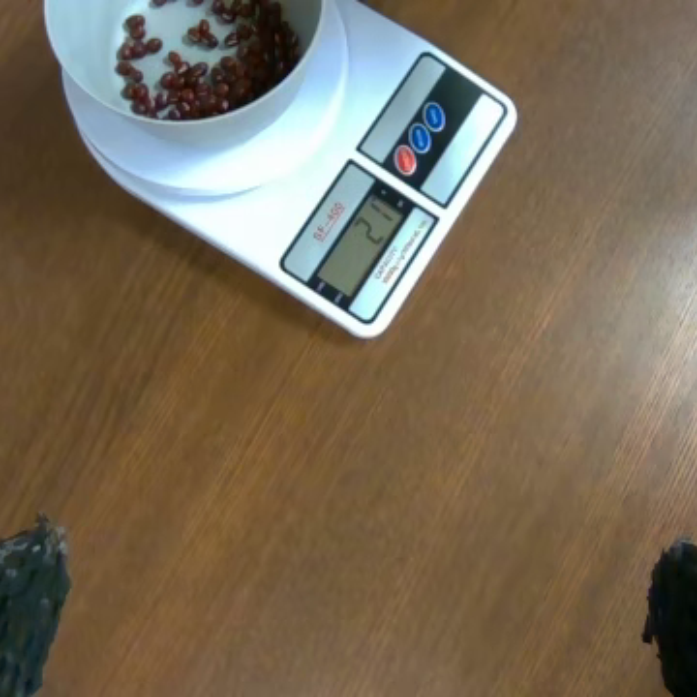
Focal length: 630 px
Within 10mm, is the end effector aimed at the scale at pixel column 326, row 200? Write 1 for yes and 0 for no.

0

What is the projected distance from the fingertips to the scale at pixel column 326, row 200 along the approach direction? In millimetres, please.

251mm

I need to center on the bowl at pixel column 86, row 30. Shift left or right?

Left

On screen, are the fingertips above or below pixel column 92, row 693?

Above

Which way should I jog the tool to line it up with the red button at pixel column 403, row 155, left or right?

Right

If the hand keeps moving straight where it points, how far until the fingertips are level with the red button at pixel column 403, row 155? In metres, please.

0.269m

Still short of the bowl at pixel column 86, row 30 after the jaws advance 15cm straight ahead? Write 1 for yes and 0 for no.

1

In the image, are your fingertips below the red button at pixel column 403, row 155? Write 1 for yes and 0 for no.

1

